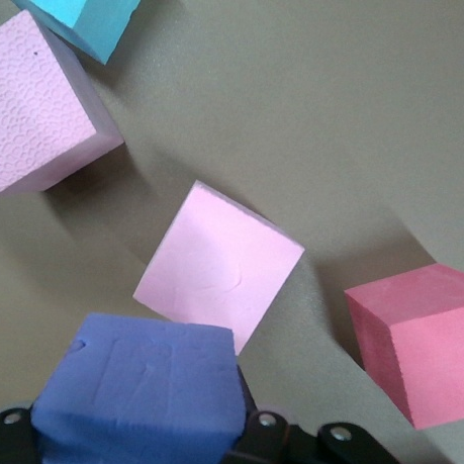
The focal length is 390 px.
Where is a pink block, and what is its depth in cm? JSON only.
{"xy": [426, 320], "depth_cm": 18.5}
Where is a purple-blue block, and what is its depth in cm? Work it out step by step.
Position in the image: (140, 404)
Edge pixels: (37, 399), (243, 399)
Span in pixels = 243 - 37 = 206 px
True span ≈ 6.0 cm
Distance from the camera = focal length × true span / span in pixels = 390 × 6.0 / 206 = 11.4 cm
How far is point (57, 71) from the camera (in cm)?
17.0
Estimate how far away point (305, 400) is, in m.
0.261
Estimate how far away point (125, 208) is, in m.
0.242
